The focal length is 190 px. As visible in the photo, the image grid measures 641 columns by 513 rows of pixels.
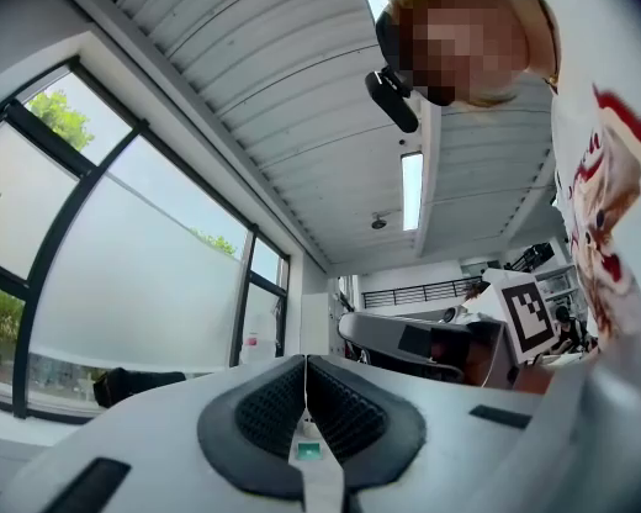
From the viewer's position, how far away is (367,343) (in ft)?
0.441

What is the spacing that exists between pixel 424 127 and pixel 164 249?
258.4 cm

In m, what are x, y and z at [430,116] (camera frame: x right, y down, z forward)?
(0.943, -1.168, 1.252)

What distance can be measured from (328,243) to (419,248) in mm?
1719

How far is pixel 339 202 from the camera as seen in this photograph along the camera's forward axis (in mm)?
2548

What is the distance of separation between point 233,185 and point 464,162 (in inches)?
106.33

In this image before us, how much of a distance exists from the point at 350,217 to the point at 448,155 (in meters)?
1.547

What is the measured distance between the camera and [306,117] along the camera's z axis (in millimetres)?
1522

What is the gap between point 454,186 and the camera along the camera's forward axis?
220.9 cm

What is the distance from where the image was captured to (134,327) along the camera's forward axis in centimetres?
89.8

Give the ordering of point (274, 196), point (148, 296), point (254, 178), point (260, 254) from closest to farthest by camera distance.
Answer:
point (148, 296)
point (254, 178)
point (274, 196)
point (260, 254)

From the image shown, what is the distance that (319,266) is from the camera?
3.851 metres

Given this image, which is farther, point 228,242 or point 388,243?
point 388,243

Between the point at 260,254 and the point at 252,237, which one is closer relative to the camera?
the point at 252,237

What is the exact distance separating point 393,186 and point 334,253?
73.71 inches

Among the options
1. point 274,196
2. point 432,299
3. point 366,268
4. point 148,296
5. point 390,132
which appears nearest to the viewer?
point 148,296

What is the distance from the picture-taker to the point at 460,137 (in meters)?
1.593

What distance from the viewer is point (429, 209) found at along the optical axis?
2.343 meters

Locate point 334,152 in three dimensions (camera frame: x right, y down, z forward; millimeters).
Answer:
(166, -1120, 1870)

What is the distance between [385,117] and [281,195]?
1530mm

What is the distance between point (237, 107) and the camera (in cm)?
135.9

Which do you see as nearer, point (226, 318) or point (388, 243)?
point (226, 318)

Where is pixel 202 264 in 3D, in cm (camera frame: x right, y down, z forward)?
(-114.1, 7.4, 160.6)
